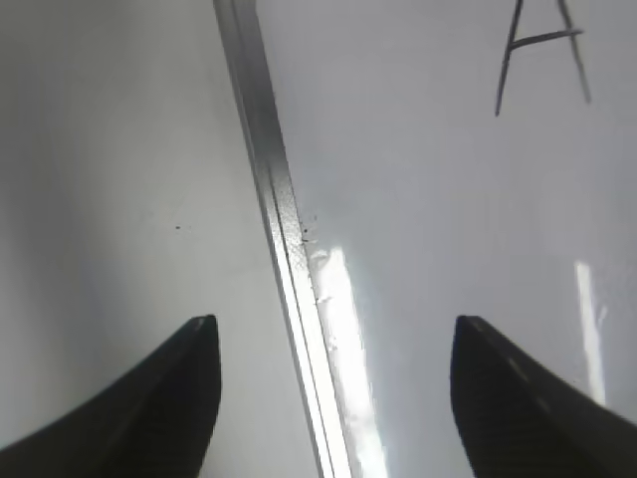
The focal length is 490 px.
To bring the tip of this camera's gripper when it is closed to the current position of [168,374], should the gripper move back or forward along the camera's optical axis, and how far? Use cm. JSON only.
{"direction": "back", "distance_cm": 3.1}

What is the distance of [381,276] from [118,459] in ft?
0.780

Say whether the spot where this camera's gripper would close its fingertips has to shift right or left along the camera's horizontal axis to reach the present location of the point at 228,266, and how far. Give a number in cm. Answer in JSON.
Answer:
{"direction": "left", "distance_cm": 5.4}

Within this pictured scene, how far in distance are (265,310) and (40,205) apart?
0.434 ft

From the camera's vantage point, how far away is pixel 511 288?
0.312 metres

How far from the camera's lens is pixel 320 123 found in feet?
0.899

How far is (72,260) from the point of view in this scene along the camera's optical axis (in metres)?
0.265

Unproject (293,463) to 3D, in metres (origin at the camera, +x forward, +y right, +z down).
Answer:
(0.307, -0.016, 0.150)

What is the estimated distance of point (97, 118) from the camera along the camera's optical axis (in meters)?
0.255

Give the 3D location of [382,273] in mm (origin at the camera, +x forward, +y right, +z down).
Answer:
(295, 39, 31)

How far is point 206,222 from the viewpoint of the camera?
0.274m

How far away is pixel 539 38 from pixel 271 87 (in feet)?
0.527

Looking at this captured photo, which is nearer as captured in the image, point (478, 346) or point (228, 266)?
point (478, 346)

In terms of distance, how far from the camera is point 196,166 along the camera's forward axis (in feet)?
0.880

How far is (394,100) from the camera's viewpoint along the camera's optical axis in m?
0.279

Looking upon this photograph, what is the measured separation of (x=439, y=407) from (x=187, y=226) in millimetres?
195

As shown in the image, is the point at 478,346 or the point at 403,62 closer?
the point at 478,346

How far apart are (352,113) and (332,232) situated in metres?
0.069

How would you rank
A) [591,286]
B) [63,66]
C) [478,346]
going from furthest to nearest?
[591,286] → [63,66] → [478,346]

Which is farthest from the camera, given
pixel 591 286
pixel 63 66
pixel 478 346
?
pixel 591 286

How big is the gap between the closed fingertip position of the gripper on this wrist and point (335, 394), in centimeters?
19.5

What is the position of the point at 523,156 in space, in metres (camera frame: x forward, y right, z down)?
(0.299, 0.124, -0.040)

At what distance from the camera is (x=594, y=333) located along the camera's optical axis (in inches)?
12.91

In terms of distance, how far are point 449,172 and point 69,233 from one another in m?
0.216

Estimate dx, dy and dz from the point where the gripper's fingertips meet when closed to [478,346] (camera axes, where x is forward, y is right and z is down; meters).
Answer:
(-0.020, 0.030, -0.010)

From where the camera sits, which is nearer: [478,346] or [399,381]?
[478,346]

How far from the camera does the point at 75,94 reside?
252 millimetres
